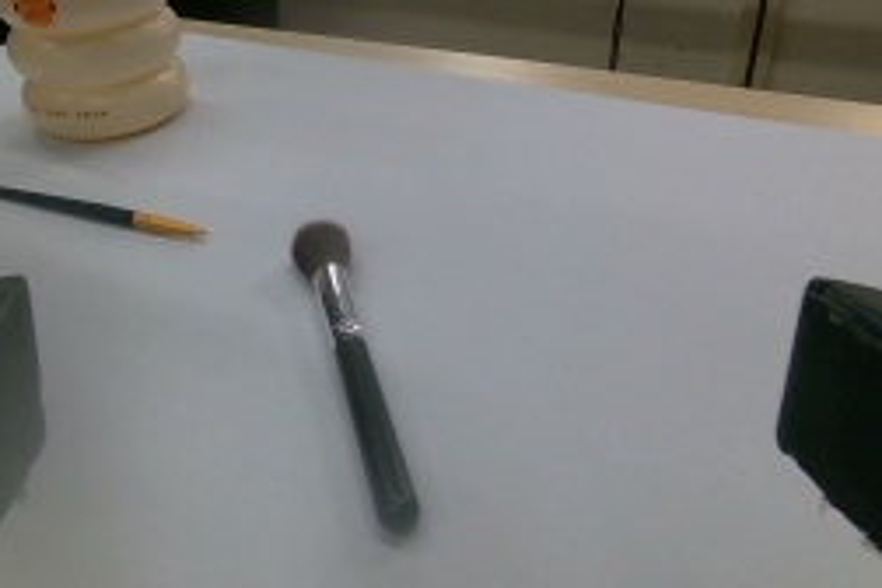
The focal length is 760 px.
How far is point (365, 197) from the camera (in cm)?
36.8
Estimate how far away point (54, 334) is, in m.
0.294
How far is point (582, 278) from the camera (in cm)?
29.7
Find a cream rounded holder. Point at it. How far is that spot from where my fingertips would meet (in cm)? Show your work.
Where the fingertips would meet: pixel (398, 295), depth ≈ 11.2 cm
Cream rounded holder: pixel (78, 113), depth ≈ 43.9 cm
Forward = object depth − fingertip depth = 43.9 − 11.2 = 32.7 cm
Right of the fingertips ≈ -15.9 cm
Down from the fingertips ≈ -8.6 cm
Distance = √(forward² + right² + down²) = √(32.7² + (-15.9)² + (-8.6)²) = 37.4 cm
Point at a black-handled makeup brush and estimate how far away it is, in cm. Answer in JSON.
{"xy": [320, 243], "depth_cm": 30.6}
